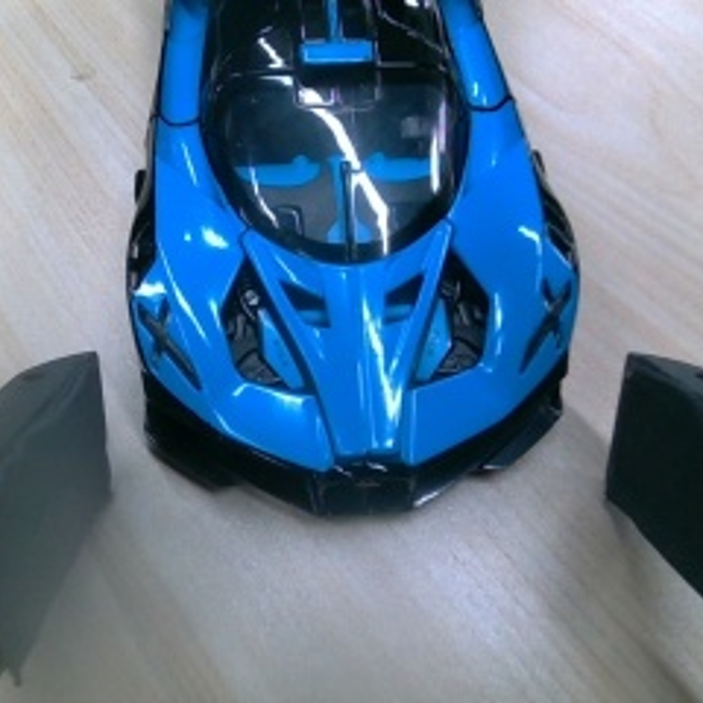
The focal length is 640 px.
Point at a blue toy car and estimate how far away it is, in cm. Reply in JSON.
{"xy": [350, 270], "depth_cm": 9.6}
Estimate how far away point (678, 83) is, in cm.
14.7
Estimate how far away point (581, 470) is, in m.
0.103
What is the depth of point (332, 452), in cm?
8.9
